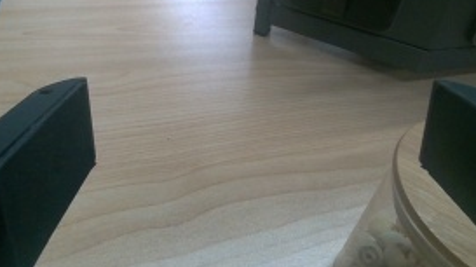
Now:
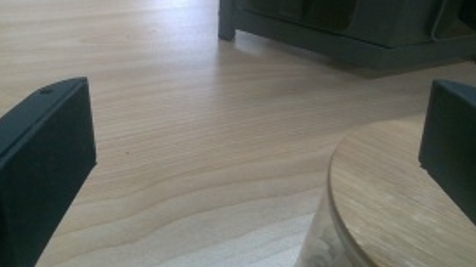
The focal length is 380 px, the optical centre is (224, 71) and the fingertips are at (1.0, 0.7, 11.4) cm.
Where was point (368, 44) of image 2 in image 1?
[408, 46]
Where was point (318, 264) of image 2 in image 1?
[369, 255]
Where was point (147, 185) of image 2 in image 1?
[189, 172]
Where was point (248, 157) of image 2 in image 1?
[287, 150]
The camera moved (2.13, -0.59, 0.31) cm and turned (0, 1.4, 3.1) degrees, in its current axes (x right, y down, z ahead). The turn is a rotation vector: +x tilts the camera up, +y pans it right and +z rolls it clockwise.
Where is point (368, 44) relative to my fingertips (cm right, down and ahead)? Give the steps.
Match in image 1: (408, 46)
Lens distortion: small
Without the rotation = (408, 46) rotated by (0, -1.4, -3.1) degrees = (395, 37)
Parallax in x = 395 − 368 = 27 px
Pixels from centre = 395 − 224 = 171 px
Depth = (focal length × move right − pixels from centre × move ahead) / parallax = (380 × 2.13 − 171 × 0.31) / 27 = (809.4 − 53.01) / 27 = 756.39 / 27 = 28.0 cm
Right of the camera = (x − centre x) × depth / focal length = (368 − 224) × 28.0 / 380 = 10.6 cm
Down from the camera = (y − centre y) × depth / focal length = (44 − 71) × 28.0 / 380 = -2.0 cm
From the fingertips = (right, down, depth) − fingertips = (10.6, -2.0, 28.0) − (1.0, 0.7, 11.4) = (9.6, -2.7, 16.6) cm
Between the fingers? no
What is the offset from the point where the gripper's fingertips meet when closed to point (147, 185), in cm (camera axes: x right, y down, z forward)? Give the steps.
Match in image 1: (189, 172)
Lens distortion: small
Without the rotation = (189, 172) rotated by (0, -1.4, -3.1) degrees = (185, 174)
Parallax in x = 185 − 147 = 38 px
Pixels from centre = 185 − 224 = -39 px
Depth = (focal length × move right − pixels from centre × move ahead) / parallax = (380 × 2.13 − (-39) × 0.31) / 38 = (809.4 − (-12.09)) / 38 = 821.49 / 38 = 21.6 cm
Right of the camera = (x − centre x) × depth / focal length = (147 − 224) × 21.6 / 380 = -4.4 cm
Down from the camera = (y − centre y) × depth / focal length = (185 − 71) × 21.6 / 380 = 6.5 cm
From the fingertips = (right, down, depth) − fingertips = (-4.4, 6.5, 21.6) − (1.0, 0.7, 11.4) = (-5.4, 5.8, 10.2) cm
Between the fingers? no
